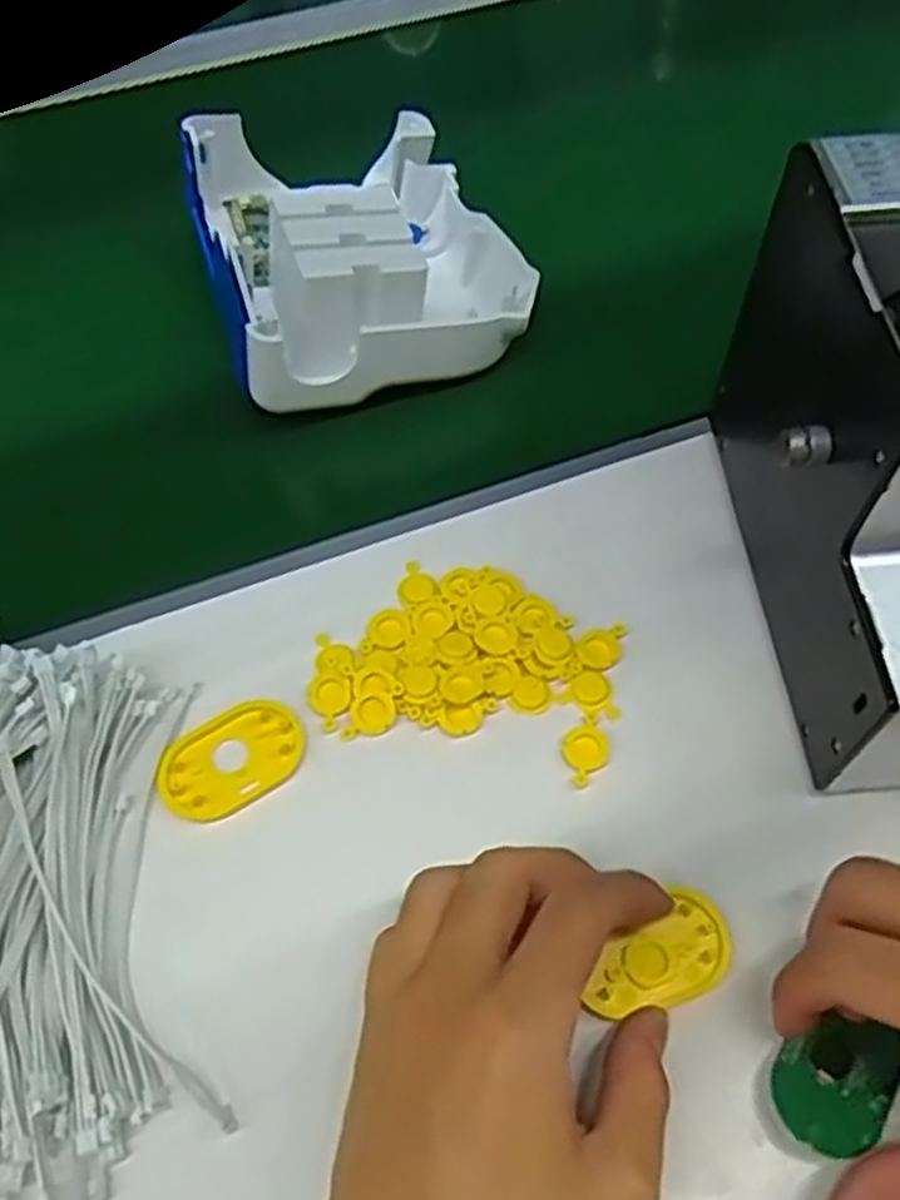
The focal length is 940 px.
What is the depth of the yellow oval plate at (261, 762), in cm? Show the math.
Opposite edges: (161, 800), (301, 723)
Physical size ≈ 6.1 cm
Apparent size = √((301 - 161)² + (800 - 723)²) = 160 px
Depth = focal length × physical size / apparent size = 940 × 6.1 / 160 = 35.8 cm
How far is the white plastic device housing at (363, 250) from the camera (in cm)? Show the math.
Opposite edges: (207, 270), (538, 272)
Physical size ≈ 16.7 cm
Apparent size = √((538 - 207)² + (272 - 270)²) = 331 px
Depth = focal length × physical size / apparent size = 940 × 16.7 / 331 = 47.4 cm
